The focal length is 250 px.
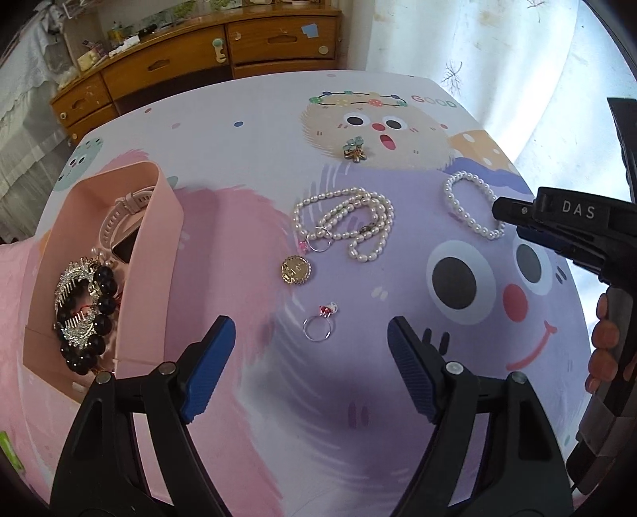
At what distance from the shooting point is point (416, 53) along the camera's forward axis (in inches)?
13.01

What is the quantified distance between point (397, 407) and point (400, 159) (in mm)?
210

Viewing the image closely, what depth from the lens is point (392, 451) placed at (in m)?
0.106

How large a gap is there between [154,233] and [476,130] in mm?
393

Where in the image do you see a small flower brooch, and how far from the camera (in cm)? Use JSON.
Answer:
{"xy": [355, 150], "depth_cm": 20.6}

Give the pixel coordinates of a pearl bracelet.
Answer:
(470,207)

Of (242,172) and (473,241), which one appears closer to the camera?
(473,241)

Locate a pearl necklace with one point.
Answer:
(350, 222)

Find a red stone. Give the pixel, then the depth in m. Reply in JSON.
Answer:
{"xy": [318, 326], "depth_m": 0.144}

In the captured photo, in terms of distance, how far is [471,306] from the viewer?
14.9cm

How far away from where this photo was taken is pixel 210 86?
30.1cm

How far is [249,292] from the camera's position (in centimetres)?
15.4

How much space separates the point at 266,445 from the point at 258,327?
0.251 feet

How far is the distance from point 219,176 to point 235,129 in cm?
7.5

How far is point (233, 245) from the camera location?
0.169 meters

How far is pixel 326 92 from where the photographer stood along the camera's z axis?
0.278 metres

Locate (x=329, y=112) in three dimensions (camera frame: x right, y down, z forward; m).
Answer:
(0.020, -0.159, 0.252)

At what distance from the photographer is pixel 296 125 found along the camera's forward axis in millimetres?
237

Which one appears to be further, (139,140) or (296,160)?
(139,140)

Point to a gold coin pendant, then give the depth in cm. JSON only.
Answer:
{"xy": [296, 271], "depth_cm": 15.7}

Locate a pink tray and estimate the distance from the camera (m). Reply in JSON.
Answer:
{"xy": [151, 254], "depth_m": 0.130}

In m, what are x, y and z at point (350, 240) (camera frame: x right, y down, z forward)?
(0.027, -0.007, 0.172)

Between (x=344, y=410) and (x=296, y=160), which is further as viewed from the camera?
(x=296, y=160)
